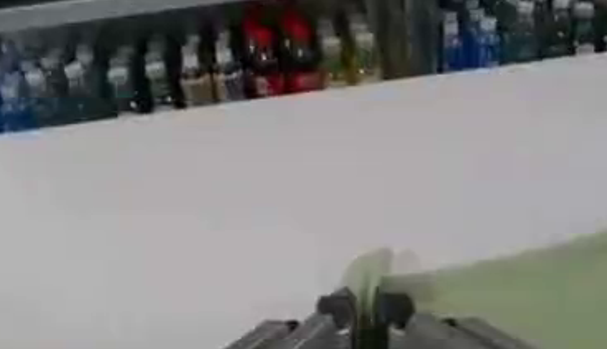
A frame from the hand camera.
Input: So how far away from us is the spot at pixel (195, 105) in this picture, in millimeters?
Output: About 1153 millimeters
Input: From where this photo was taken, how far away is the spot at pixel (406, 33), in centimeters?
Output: About 105.7 centimeters
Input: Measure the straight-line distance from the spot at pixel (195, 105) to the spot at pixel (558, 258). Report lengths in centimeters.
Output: About 97.9 centimeters
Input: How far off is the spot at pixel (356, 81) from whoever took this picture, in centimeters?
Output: About 117.0 centimeters
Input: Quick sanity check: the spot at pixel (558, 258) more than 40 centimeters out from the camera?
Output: No
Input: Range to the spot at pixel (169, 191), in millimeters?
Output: About 337 millimeters
